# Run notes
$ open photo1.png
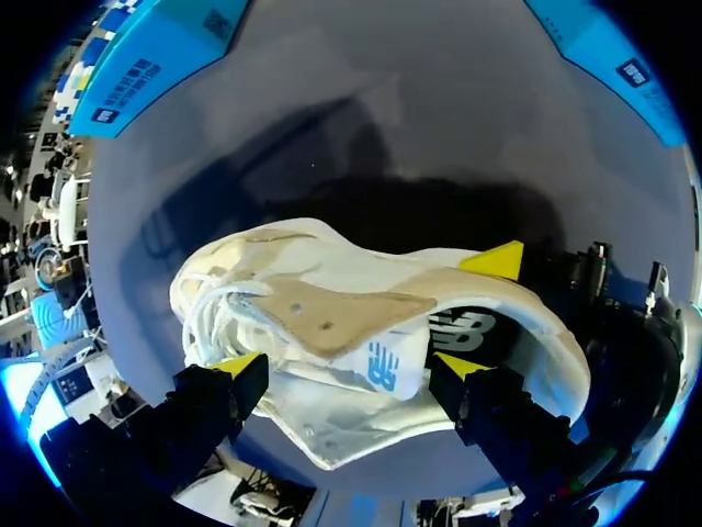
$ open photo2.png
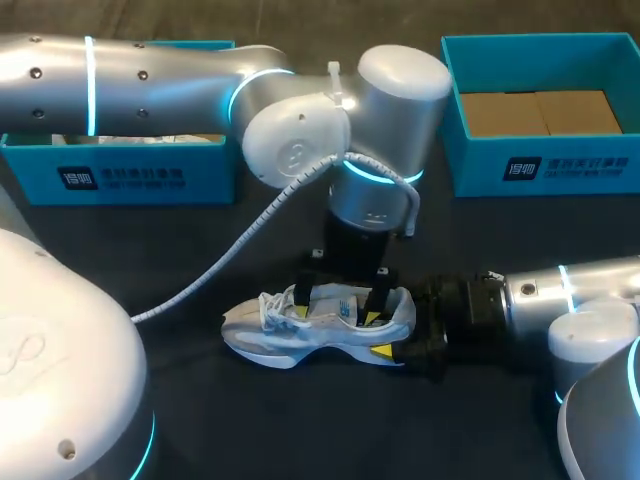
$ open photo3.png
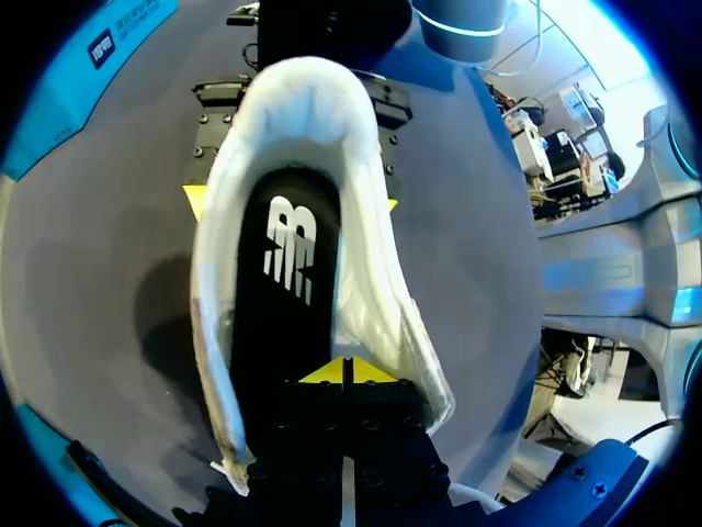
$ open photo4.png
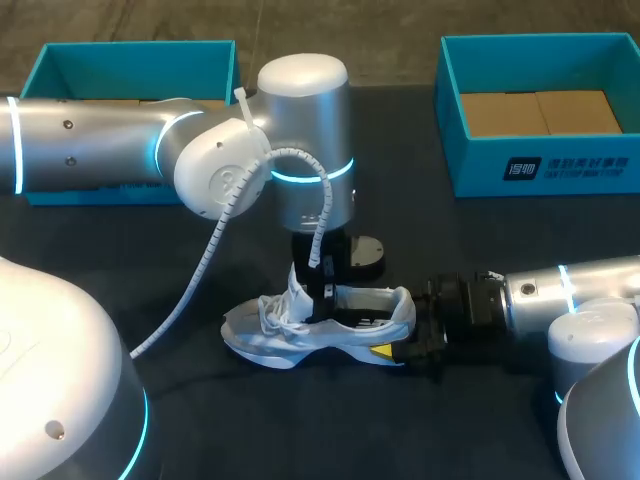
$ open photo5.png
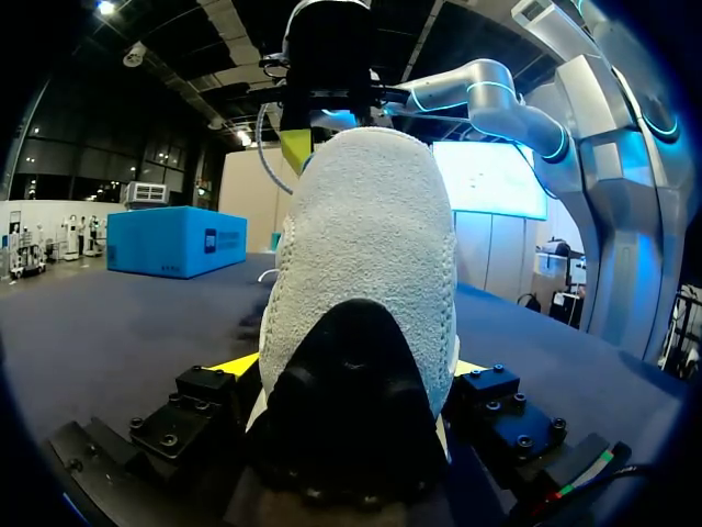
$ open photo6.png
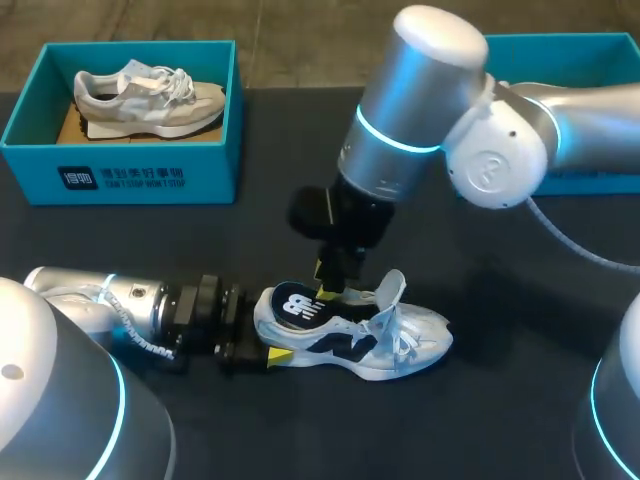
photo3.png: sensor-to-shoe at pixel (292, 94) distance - 2.2 inches
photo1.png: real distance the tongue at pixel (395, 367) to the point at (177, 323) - 11.5 inches
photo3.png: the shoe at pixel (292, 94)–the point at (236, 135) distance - 0.9 inches
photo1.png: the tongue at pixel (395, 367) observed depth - 3.5 inches
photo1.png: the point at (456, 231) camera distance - 6.2 inches
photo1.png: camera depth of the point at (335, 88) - 6.0 inches
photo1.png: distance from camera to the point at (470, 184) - 5.8 inches
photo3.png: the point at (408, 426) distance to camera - 2.5 inches
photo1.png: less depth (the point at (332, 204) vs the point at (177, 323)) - the point at (332, 204)
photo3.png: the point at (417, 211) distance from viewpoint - 7.8 inches
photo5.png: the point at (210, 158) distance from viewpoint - 190.4 inches
